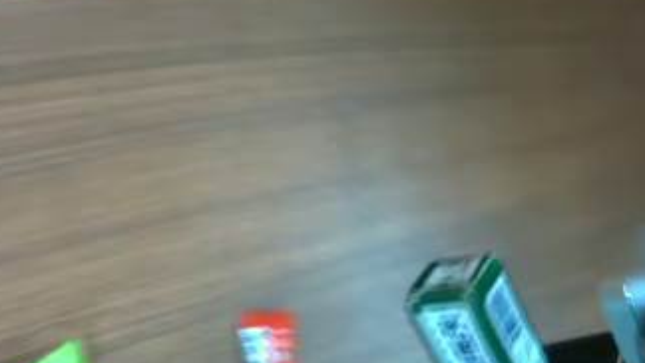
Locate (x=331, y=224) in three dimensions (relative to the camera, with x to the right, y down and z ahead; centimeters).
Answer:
(0.7, 3.2, 47.4)

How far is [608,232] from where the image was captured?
0.621 meters

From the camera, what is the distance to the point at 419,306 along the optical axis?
24.8 cm

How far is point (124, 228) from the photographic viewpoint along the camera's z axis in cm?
40.3

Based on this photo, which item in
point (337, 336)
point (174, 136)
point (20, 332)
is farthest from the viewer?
point (337, 336)

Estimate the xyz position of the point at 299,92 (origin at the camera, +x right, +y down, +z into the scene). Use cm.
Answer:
(-1.7, -6.5, 48.3)

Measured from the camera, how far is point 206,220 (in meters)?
0.429

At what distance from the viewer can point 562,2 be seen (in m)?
0.651

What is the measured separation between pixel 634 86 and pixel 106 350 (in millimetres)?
586

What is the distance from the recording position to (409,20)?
21.54 inches

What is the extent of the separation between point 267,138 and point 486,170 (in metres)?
0.206

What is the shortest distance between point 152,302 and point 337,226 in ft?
0.474

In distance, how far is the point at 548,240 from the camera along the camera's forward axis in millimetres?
579

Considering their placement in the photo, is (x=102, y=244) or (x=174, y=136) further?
(x=174, y=136)

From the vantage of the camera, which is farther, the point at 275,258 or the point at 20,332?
the point at 275,258

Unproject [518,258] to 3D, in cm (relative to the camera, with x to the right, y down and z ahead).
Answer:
(17.1, 6.7, 55.7)

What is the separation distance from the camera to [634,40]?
69.8 centimetres

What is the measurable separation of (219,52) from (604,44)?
1.401ft

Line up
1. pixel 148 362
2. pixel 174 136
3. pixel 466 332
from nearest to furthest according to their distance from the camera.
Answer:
1. pixel 466 332
2. pixel 148 362
3. pixel 174 136

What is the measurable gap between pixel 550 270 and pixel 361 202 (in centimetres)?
20.5

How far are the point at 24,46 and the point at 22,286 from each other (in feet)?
0.471

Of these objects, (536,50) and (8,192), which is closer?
(8,192)

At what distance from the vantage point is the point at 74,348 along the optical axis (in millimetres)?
352
